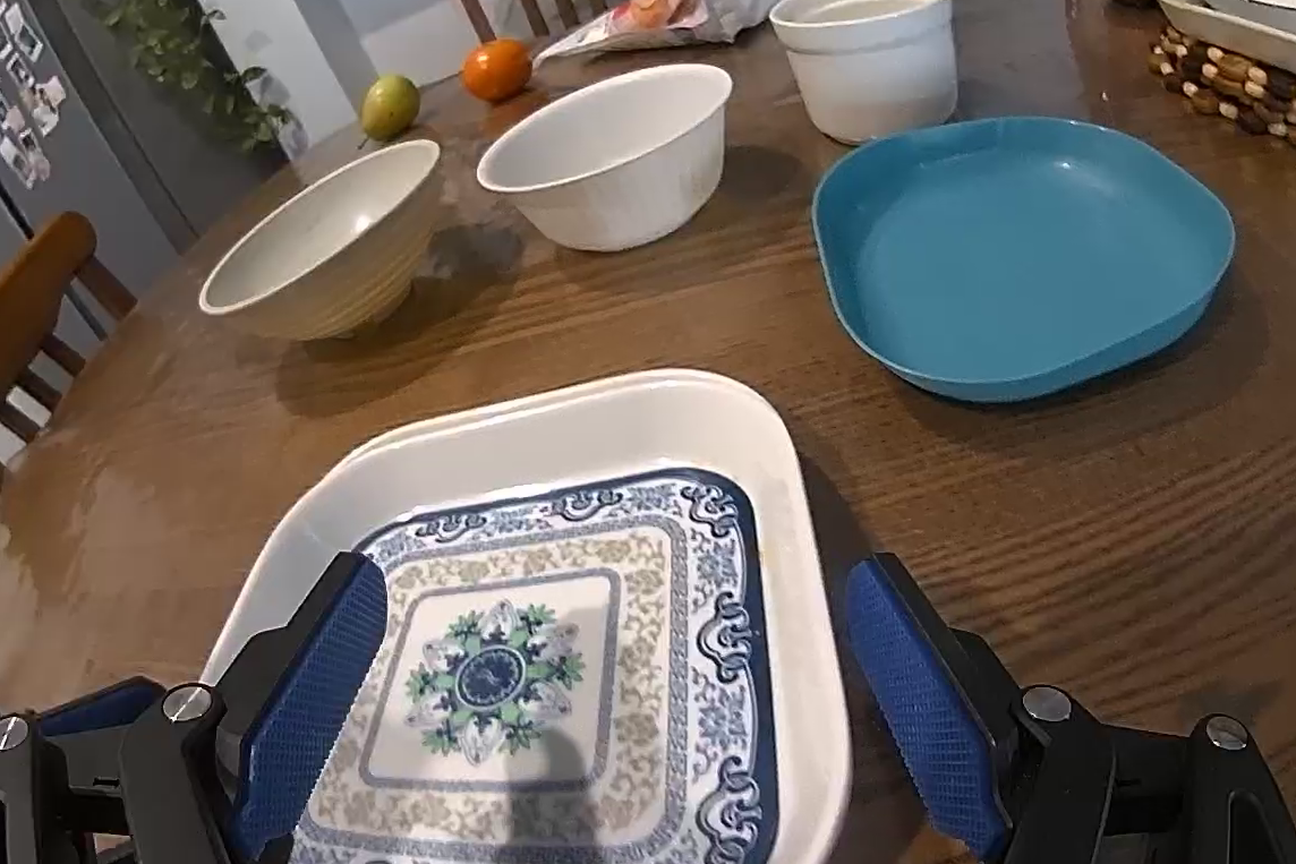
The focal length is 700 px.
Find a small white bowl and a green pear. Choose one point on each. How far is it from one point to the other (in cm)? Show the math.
Small white bowl: pixel (600, 137), depth ≈ 33.4 cm
Green pear: pixel (393, 101), depth ≈ 59.7 cm
Gap in the image plane ≈ 24.3 cm
Depth gap = 59.7 − 33.4 = 26.3 cm
Straight-line distance = √(gap in the image plane² + depth gap²) = √(24.3² + 26.3²) = 35.8 cm
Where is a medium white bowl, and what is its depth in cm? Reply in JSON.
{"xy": [330, 259], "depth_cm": 25.9}
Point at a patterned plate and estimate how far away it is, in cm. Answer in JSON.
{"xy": [556, 745], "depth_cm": 12.2}
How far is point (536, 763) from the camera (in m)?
0.120
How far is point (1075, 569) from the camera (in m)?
0.125
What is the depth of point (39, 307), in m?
0.592
